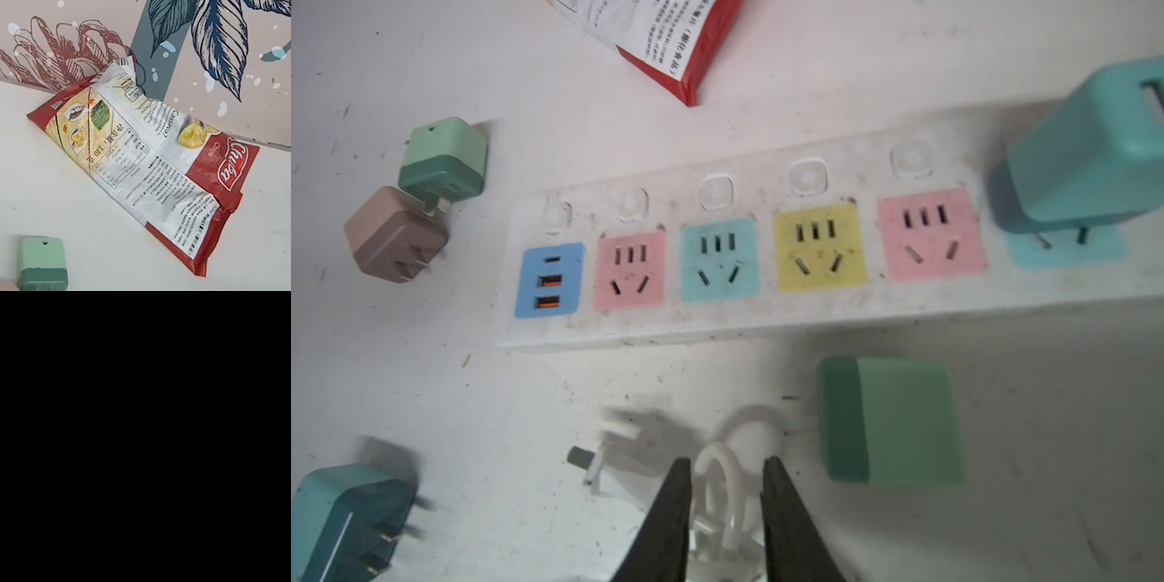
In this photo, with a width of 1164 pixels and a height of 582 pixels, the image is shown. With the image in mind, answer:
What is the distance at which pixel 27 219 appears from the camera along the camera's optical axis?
415 millimetres

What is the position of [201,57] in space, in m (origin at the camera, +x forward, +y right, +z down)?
(0.658, 0.093, -0.144)

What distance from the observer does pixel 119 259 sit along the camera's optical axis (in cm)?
42.8

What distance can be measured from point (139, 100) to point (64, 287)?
0.235 meters

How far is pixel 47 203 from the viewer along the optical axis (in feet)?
1.438

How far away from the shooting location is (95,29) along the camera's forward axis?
1.956 ft

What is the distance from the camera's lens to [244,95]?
718mm

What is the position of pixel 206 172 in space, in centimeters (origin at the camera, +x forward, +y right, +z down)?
(48.9, 7.0, 2.6)

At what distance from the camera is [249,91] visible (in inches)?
28.08

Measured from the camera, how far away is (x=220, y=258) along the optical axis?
0.485 metres

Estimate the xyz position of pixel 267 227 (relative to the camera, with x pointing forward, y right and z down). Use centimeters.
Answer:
(56.2, 15.9, 9.6)

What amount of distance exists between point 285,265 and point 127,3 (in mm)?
396

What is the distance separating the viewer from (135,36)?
616 mm

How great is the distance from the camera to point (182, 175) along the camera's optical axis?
0.493 m
